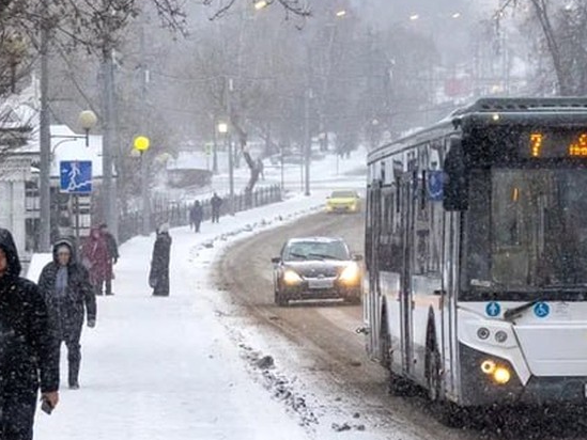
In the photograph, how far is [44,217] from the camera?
1721 inches

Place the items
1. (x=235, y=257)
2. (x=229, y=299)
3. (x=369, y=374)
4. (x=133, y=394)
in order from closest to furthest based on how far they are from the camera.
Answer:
(x=133, y=394)
(x=369, y=374)
(x=229, y=299)
(x=235, y=257)

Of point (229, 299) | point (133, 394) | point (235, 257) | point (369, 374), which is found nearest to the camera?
point (133, 394)

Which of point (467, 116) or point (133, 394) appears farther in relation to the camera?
point (133, 394)

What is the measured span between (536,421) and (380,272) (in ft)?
13.9

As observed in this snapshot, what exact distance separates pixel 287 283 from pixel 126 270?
1529cm

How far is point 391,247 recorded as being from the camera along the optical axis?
22795 millimetres

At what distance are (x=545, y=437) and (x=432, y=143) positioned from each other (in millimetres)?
2944

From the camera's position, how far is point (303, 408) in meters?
21.1

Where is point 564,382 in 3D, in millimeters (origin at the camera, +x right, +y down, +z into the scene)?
(2249, 1355, 18010)

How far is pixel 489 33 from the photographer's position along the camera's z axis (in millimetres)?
75849

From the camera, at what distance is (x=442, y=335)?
19084 millimetres

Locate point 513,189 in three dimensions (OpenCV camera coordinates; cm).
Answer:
(183, -25, 1801)

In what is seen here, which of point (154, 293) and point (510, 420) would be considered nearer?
point (510, 420)

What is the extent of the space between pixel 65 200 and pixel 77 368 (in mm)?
34278

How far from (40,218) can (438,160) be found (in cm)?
2596

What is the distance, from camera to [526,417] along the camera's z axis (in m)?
20.4

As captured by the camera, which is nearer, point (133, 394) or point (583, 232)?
point (583, 232)

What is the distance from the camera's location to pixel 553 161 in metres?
18.0

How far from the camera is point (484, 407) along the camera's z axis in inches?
760

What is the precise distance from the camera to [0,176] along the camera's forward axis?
38.3 m

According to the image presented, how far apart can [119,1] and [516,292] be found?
6059mm

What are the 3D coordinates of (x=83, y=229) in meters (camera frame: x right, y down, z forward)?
(-4.73, 0.21, 49.18)
